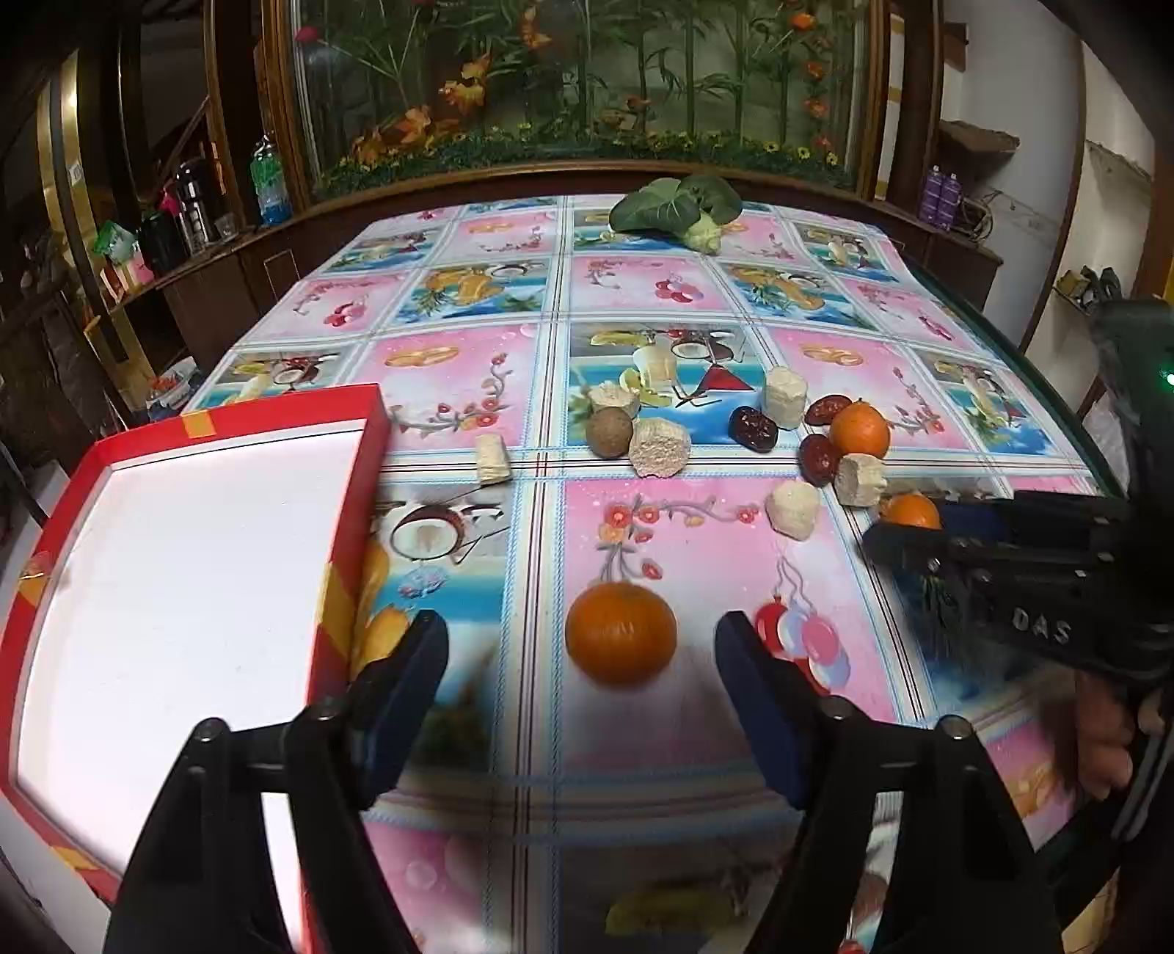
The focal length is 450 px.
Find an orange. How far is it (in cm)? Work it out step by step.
Position in the image: (621, 630)
Opposite edges: (565, 634), (676, 634)
Span in the image = 676 − 565 = 111 px
Actual span ≈ 3.4 cm
Distance = focal length × actual span / span in the image = 450 × 3.4 / 111 = 13.8 cm
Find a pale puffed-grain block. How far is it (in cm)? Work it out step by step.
Position in the image: (658, 452)
Opposite edges: (629, 446), (690, 448)
Span in the image = √((690 − 629)² + (448 − 446)²) = 61 px
Actual span ≈ 2.6 cm
Distance = focal length × actual span / span in the image = 450 × 2.6 / 61 = 19.2 cm
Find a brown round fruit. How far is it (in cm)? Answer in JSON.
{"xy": [821, 455], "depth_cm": 19.4}
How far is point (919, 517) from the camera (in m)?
0.150
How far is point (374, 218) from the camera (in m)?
1.069
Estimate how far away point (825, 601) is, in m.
0.160
